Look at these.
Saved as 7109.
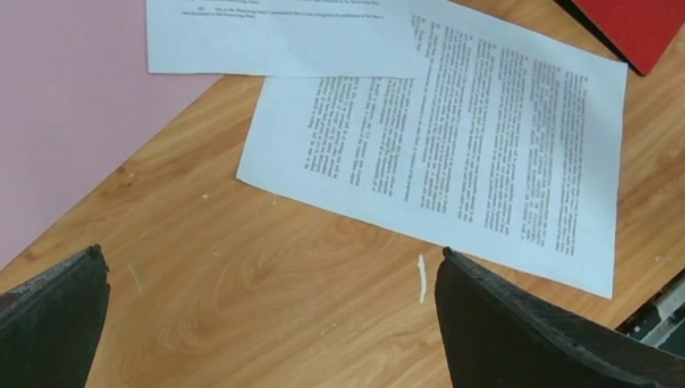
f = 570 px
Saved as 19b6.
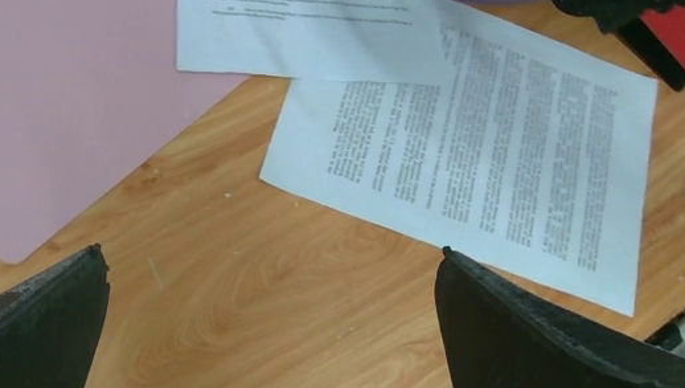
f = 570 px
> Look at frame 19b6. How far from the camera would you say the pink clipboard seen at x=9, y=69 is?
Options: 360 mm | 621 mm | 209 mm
360 mm
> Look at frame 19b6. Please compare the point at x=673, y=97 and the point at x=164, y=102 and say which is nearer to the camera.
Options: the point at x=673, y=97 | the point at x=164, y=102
the point at x=164, y=102
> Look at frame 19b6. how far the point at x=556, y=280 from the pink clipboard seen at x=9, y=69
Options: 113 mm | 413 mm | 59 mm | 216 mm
413 mm
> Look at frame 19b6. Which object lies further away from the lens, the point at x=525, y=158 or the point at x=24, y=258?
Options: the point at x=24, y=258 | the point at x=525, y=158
the point at x=525, y=158
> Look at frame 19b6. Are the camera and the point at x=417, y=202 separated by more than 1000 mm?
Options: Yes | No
No
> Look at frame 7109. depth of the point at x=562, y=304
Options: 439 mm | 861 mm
439 mm
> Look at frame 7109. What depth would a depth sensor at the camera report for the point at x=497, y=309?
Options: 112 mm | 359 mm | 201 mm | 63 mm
112 mm
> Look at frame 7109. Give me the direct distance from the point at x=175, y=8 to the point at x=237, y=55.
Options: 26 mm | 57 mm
57 mm
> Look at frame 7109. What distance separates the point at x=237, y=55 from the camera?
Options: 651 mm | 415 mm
415 mm
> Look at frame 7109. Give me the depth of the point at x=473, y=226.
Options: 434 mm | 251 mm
434 mm
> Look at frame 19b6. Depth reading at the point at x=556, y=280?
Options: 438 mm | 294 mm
438 mm
